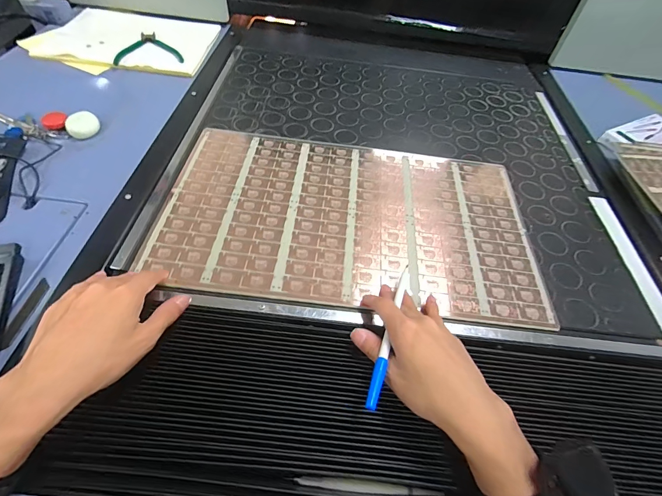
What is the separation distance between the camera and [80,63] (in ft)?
2.15

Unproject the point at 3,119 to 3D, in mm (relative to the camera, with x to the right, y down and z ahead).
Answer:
(-549, -215, 565)

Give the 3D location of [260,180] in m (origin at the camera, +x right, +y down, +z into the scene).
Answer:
(-0.106, -0.103, 0.510)

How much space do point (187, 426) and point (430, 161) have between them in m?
0.51

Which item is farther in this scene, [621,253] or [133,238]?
[621,253]

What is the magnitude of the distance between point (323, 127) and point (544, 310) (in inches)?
17.53

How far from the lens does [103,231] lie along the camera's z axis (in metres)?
0.43

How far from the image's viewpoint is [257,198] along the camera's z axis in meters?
0.49

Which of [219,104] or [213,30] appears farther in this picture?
[213,30]

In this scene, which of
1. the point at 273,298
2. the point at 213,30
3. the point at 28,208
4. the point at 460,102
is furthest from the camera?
the point at 213,30

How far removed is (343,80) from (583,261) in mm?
549

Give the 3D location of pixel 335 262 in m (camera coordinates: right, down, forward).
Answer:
(0.006, 0.019, 0.434)

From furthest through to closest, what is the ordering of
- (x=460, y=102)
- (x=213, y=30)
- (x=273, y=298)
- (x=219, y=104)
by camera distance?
(x=213, y=30), (x=460, y=102), (x=219, y=104), (x=273, y=298)

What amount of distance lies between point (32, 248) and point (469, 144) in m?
0.67

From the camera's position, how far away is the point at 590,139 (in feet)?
2.13

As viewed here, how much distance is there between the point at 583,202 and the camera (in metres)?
0.54

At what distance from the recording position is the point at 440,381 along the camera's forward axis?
28.0 centimetres

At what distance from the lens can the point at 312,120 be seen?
616 mm

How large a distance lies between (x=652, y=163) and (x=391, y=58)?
1.808ft

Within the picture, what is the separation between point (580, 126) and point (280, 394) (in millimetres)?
764

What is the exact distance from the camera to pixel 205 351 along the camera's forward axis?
0.36m

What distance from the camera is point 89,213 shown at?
0.45m

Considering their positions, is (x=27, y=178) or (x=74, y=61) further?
(x=74, y=61)
